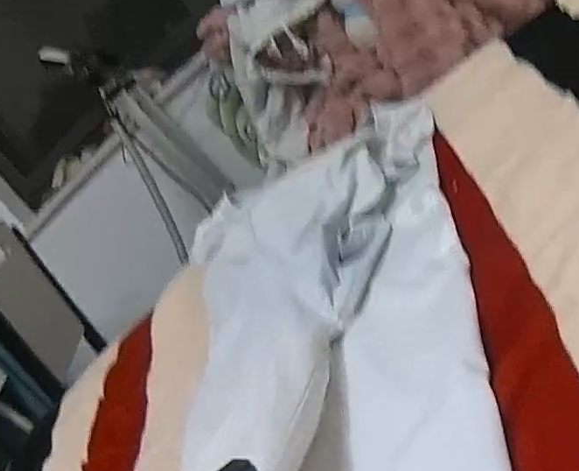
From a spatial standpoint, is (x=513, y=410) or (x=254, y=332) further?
(x=254, y=332)

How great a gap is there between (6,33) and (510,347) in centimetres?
197.9

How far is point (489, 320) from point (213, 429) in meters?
0.23

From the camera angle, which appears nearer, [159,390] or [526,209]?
[526,209]

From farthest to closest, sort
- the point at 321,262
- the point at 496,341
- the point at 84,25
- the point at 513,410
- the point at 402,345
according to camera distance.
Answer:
the point at 84,25, the point at 321,262, the point at 402,345, the point at 496,341, the point at 513,410

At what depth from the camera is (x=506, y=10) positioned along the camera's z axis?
1.11 meters

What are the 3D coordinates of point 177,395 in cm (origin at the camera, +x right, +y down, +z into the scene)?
(-11.3, 15.1, 61.6)

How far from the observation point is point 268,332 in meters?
0.54

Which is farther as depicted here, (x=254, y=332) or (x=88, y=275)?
(x=88, y=275)

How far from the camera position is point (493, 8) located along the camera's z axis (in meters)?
1.11

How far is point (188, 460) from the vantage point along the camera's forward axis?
47.3cm

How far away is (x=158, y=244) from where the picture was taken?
195.4cm

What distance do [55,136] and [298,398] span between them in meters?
1.79

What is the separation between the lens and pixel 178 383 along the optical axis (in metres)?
0.63

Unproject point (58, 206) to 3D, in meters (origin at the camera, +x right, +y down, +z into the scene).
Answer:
(-0.724, -0.104, 1.942)

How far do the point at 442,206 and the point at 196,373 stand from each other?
0.936 ft

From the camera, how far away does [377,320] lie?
1.497 ft

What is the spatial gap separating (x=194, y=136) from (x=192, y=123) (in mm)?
35

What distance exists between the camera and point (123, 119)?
1594mm

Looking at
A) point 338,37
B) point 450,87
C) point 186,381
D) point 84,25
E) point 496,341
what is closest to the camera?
point 496,341

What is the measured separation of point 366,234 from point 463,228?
0.10 metres

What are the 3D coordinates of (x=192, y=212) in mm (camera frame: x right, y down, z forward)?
(-264, -66, 1766)

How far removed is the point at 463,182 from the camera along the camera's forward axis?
54.1 centimetres
